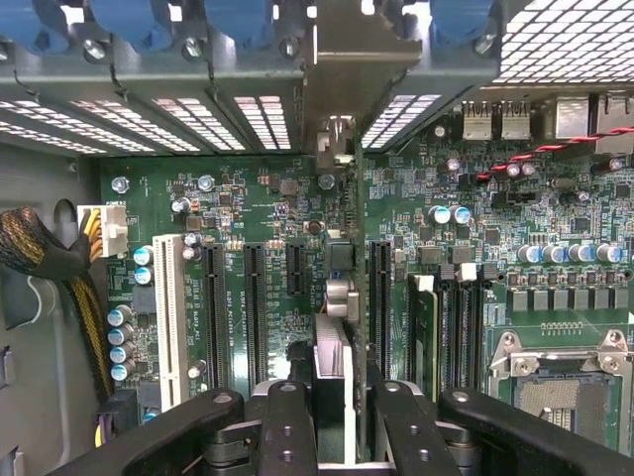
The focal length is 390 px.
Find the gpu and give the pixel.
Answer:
(335, 347)

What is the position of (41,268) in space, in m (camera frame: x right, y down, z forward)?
(-0.091, 0.008, 0.128)

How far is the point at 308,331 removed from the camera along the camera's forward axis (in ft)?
0.644

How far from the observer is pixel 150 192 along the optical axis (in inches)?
7.43

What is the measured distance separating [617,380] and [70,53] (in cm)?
26.5

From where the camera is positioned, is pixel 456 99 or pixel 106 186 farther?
pixel 106 186

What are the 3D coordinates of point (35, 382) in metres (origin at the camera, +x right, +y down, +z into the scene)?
(-0.111, 0.055, 0.152)

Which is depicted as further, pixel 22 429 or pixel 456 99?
pixel 22 429

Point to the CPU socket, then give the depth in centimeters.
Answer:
[560, 387], 19.9 centimeters

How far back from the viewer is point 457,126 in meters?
0.180

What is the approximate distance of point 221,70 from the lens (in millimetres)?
83

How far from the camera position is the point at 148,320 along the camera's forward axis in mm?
192

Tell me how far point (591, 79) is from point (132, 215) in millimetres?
206

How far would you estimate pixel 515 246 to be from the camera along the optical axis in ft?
0.638

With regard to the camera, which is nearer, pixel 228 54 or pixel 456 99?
pixel 228 54

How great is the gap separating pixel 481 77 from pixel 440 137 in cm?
9.9

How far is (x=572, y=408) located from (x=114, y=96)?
0.798 ft

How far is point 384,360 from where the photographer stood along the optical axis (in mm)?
193

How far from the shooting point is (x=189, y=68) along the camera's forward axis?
82 mm

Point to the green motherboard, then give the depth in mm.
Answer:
[248,213], 191 mm
